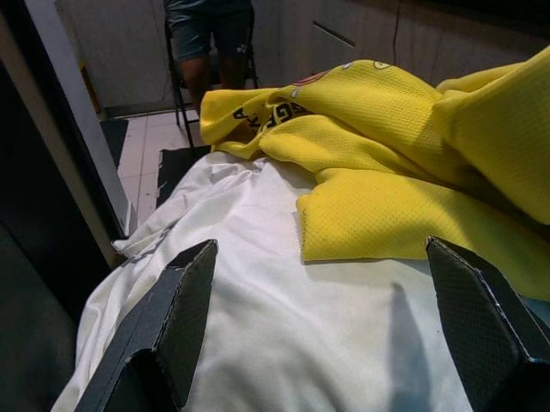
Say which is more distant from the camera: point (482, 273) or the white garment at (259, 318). The white garment at (259, 318)
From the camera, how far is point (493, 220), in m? 0.14 m
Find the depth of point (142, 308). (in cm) 8 cm
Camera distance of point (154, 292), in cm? 8 cm
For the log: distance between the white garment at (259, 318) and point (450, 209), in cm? 9 cm
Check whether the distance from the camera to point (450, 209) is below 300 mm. Yes
